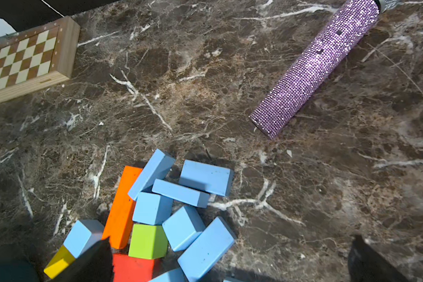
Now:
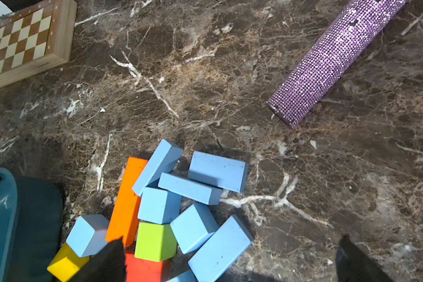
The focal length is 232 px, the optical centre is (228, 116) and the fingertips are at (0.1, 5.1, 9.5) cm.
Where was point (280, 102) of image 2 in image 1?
[260, 116]
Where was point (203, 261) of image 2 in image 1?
[191, 258]
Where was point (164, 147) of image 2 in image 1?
[157, 157]
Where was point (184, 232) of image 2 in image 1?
[174, 232]
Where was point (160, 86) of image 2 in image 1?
[155, 102]
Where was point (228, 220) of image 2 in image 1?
[214, 220]
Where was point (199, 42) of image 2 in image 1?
[191, 64]
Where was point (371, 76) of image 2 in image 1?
[337, 95]
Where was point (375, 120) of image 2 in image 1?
[341, 132]
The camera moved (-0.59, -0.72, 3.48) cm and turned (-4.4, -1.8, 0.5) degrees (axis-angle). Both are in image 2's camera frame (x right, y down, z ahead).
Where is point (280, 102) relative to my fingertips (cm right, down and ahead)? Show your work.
Match in image 1: (260, 116)
Lens distortion: small
Without the rotation = (260, 116) rotated by (4.4, 1.8, -0.5) degrees = (267, 98)
Disparity in x = 267 - 280 = -13 px
Pixels from centre = 267 - 228 = 39 px
Depth = (focal length · move right - pixels from centre · move ahead) / disparity = (232 · (-0.59) - 39 · 3.48) / (-13) = (-136.88 - 135.72) / (-13) = -272.6 / (-13) = 21.0 cm
Right of the camera = (x - centre x) · depth / focal length = (280 - 228) · 21.0 / 232 = 4.7 cm
Down from the camera = (y - centre y) · depth / focal length = (102 - 116) · 21.0 / 232 = -1.3 cm
Offset = (right, down, depth) - fingertips = (4.7, -1.3, 21.0) - (0.1, 5.1, 9.5) = (4.6, -6.4, 11.5) cm
Would the fingertips close on that exact spot? no
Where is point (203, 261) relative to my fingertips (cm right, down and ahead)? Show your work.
Match in image 1: (191, 258)
Lens distortion: small
Without the rotation = (191, 258) rotated by (4.4, 1.8, -0.5) degrees = (201, 234)
Disparity in y = 234 - 261 = -27 px
Pixels from centre = 234 - 116 = 118 px
Depth = (focal length · move down - pixels from centre · move ahead) / disparity = (232 · (-0.72) - 118 · 3.48) / (-27) = (-167.04 - 410.64) / (-27) = -577.68 / (-27) = 21.4 cm
Right of the camera ≈ -2.3 cm
Down from the camera ≈ 12.5 cm
Offset = (right, down, depth) - fingertips = (-2.3, 12.5, 21.4) - (0.1, 5.1, 9.5) = (-2.4, 7.4, 11.9) cm
Would the fingertips close on that exact spot? no
